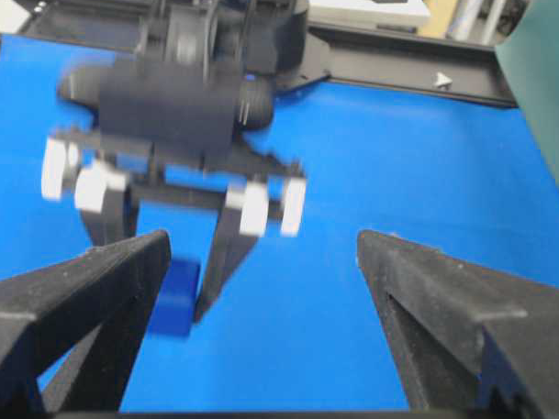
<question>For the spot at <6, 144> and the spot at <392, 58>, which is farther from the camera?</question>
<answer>spot at <392, 58></answer>
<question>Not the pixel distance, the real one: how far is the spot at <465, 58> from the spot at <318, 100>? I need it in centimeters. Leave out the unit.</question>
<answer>30.2</answer>
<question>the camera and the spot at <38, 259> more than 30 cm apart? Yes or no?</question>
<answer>yes</answer>
